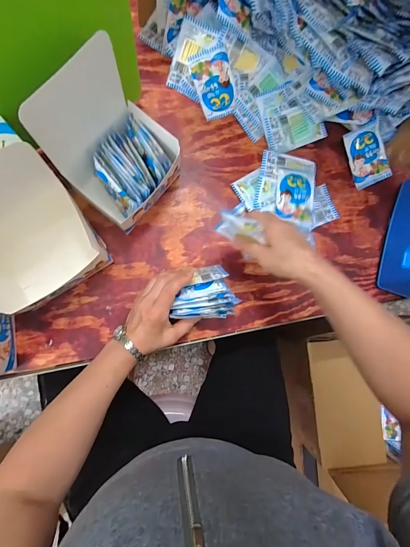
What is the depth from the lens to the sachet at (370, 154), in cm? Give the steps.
Edges: (360, 127), (374, 184)
Actual span parallel to the image plane ≈ 10.6 cm
Span in pixels = √((374 − 360)² + (184 − 127)²) = 59 px
Focal length ≈ 290 px
Distance = focal length × actual span / span in pixels = 290 × 10.6 / 59 = 52.1 cm
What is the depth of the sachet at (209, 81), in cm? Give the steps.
Edges: (204, 48), (223, 116)
Actual span parallel to the image plane ≈ 12.3 cm
Span in pixels = √((223 − 204)² + (116 − 48)²) = 71 px
Distance = focal length × actual span / span in pixels = 290 × 12.3 / 71 = 50.2 cm
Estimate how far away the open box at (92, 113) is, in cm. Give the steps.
Edges: (54, 73), (166, 190)
Actual span parallel to the image plane ≈ 22.3 cm
Span in pixels = √((166 − 54)² + (190 − 73)²) = 162 px
Distance = focal length × actual span / span in pixels = 290 × 22.3 / 162 = 39.9 cm
